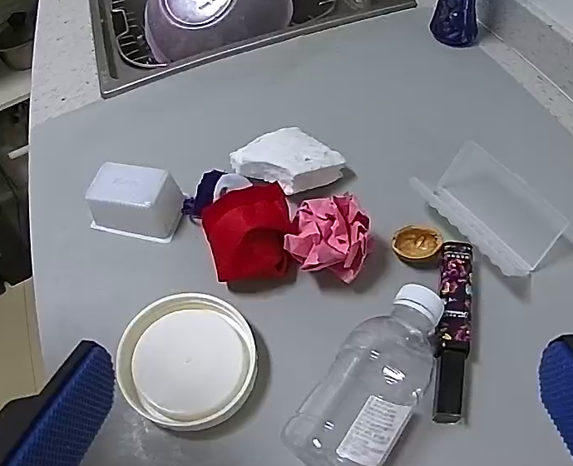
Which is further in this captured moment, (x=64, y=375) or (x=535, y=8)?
(x=535, y=8)

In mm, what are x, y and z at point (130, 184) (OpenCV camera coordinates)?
(-125, -38, 395)

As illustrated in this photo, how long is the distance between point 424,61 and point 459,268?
0.273 metres

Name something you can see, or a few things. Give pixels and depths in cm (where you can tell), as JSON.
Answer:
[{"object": "purple bowl", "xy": [214, 0], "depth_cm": 56.7}, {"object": "clear plastic bottle", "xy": [366, 399]}, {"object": "round white lid", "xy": [187, 359], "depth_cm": 34.0}, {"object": "clear tray", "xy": [491, 208]}, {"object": "dark wrapper", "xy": [455, 320], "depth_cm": 31.5}, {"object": "pink paper ball", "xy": [330, 237], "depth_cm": 35.4}]

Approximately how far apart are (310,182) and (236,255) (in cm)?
9.4

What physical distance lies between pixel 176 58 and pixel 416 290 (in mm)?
439

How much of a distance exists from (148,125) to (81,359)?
0.421 metres

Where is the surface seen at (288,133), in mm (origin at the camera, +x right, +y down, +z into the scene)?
(1, -86, 436)

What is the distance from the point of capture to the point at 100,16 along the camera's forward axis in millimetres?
642

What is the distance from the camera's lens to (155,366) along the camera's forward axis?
0.339 m

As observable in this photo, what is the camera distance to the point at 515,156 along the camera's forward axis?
0.420 meters

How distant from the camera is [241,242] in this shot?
33.8 centimetres

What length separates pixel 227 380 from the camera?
32.8 centimetres

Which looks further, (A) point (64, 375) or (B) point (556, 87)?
(B) point (556, 87)

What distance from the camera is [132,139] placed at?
18.88 inches

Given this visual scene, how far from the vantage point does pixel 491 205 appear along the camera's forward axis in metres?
0.390

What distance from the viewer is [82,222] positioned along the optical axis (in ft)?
1.392

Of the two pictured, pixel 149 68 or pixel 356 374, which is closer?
pixel 356 374
